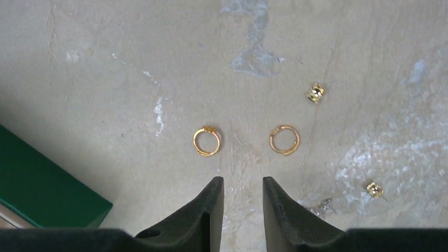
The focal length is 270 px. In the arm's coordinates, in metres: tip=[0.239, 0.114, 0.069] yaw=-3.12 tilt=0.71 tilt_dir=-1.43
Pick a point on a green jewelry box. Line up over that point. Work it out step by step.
Green jewelry box: at (20, 179)
Going straight down, the gripper lands at: (251, 158)
Gap right in the picture ≈ -0.162 m
Gap up in the picture ≈ -0.010 m
Picture right, in the arm's axes = (cos(yaw), sin(yaw)) = (cos(-3.12), sin(-3.12)) = (-1.000, -0.022)
Picture up, in the arm's axes = (-sin(yaw), cos(yaw)) = (0.022, -1.000)
Move = gap right × picture right + gap up × picture up = -0.162 × (-1.000, -0.022) + (-0.010) × (0.022, -1.000) = (0.162, 0.014) m
New position = tip + move = (0.239, 0.114) + (0.162, 0.014) = (0.401, 0.128) m
Length of the move = √(0.162² + 0.014²) = 0.163 m
Already lined up (within 0.02 m)? 0.163 ≥ 0.02, so no
